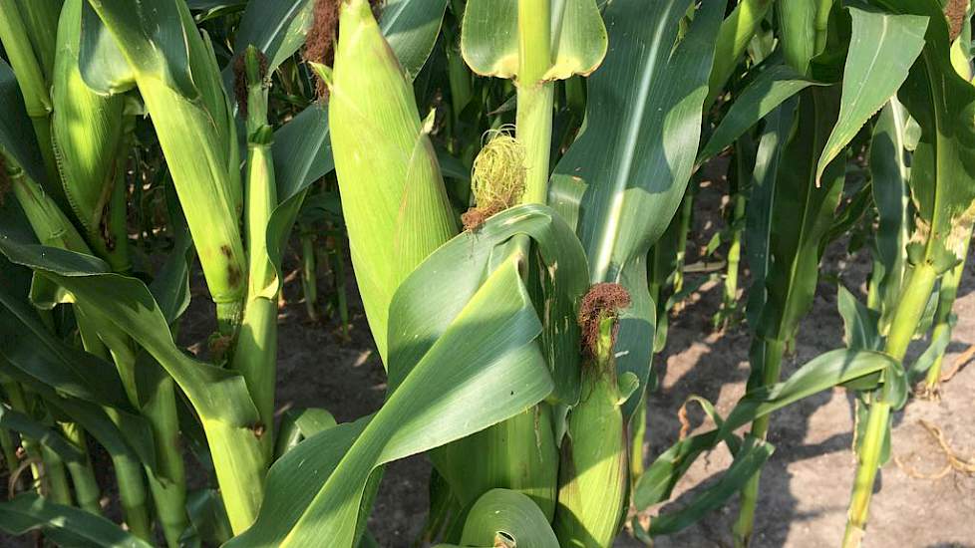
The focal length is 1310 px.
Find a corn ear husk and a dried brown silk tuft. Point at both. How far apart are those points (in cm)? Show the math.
Corn ear husk: at (504, 460), depth ~ 66.5 cm
Dried brown silk tuft: at (600, 311), depth ~ 62.3 cm
Gap in the image plane ~ 8.9 cm
Depth gap = 66.5 - 62.3 = 4.2 cm
Total distance = sqrt(gap in the image plane**2 + depth gap**2) = sqrt(8.9**2 + 4.2**2) = 9.8 cm
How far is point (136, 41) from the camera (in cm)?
65.1
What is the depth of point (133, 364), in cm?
78.5
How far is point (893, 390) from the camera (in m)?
0.976
